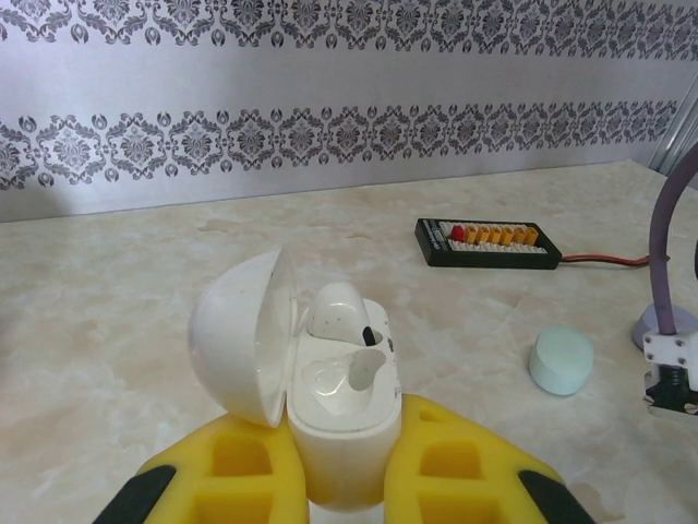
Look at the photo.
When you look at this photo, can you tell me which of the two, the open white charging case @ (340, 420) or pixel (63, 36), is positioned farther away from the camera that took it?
pixel (63, 36)
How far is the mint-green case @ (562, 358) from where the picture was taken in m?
0.317 m
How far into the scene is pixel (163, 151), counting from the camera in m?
0.458 m
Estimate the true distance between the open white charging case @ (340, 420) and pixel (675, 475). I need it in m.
0.320 m
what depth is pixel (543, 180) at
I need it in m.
0.654 m
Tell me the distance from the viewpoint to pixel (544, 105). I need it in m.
0.623 m
